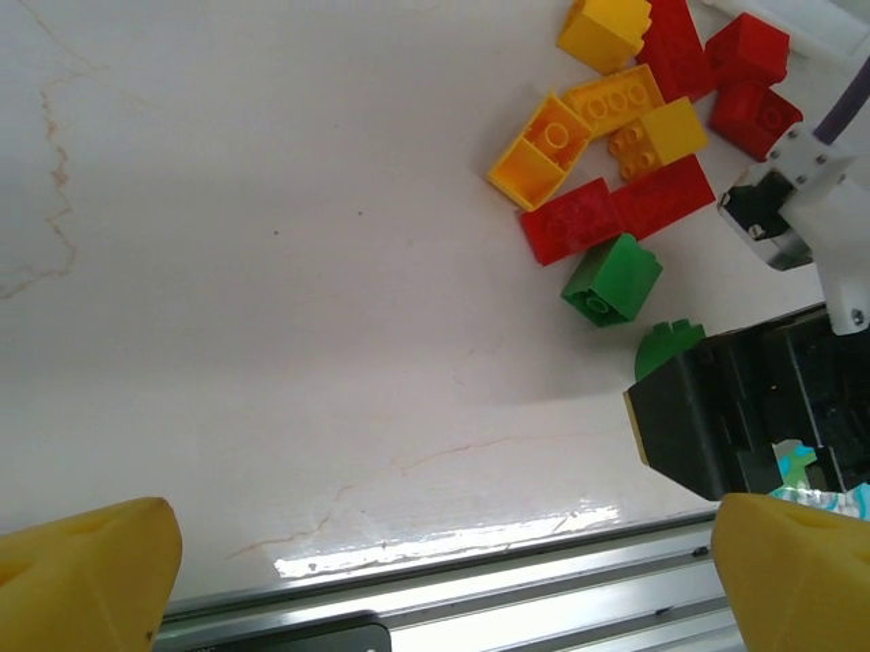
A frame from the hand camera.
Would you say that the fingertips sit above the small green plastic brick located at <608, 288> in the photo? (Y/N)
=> N.
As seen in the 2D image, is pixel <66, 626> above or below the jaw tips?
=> In the 2D image, pixel <66, 626> is below the jaw tips.
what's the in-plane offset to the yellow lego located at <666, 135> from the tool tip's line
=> Shift it 12.9 centimetres to the right and 3.9 centimetres up.
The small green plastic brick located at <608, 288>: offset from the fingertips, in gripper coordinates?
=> The TCP reaches the small green plastic brick located at <608, 288> after a tool-frame translation of 8.8 centimetres to the right, 3.3 centimetres down and 19.4 centimetres forward.
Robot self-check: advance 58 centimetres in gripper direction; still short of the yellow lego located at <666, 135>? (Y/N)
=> N.
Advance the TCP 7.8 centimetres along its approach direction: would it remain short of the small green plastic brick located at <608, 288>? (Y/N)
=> Y.
